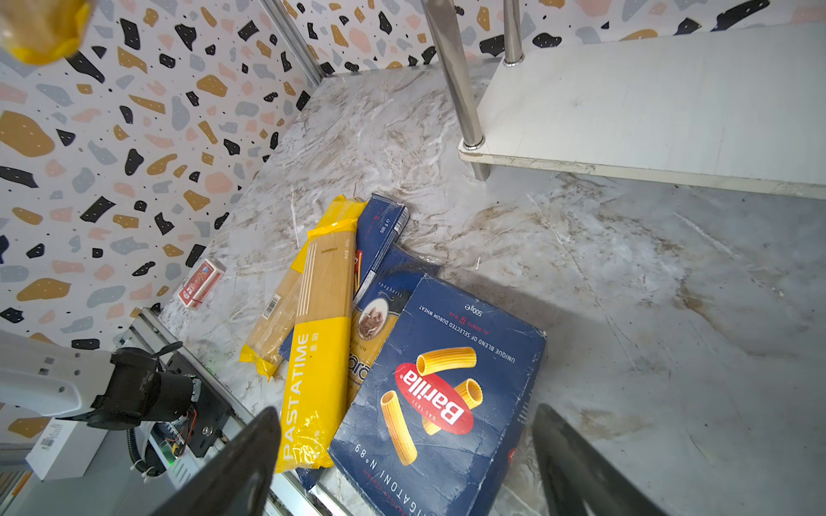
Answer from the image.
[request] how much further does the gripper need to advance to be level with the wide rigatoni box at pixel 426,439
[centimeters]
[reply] 10.3cm
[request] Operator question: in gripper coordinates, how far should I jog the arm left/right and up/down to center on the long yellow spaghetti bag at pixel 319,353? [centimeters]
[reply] left by 11.1cm and down by 17.6cm
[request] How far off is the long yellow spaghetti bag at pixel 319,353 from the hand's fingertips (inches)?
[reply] 11.7in
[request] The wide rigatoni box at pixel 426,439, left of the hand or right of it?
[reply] right
